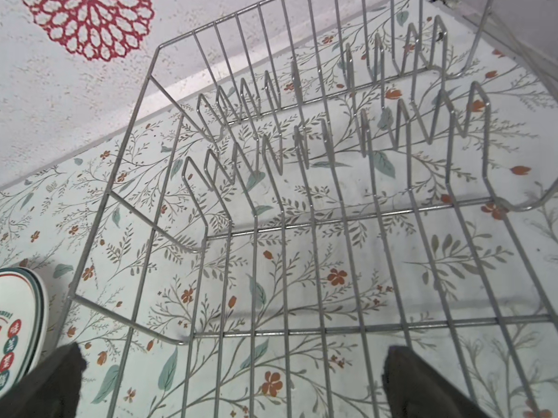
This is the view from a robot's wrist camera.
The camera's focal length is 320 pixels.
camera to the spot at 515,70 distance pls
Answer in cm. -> It's roughly 32.5cm from the lens.
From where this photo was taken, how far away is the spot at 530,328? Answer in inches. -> Maybe 8.7in.
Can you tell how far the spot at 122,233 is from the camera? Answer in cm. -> 36.6cm.
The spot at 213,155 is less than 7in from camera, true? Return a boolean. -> false
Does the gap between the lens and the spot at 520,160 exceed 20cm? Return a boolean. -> true
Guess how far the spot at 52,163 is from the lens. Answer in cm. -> 49.8cm.
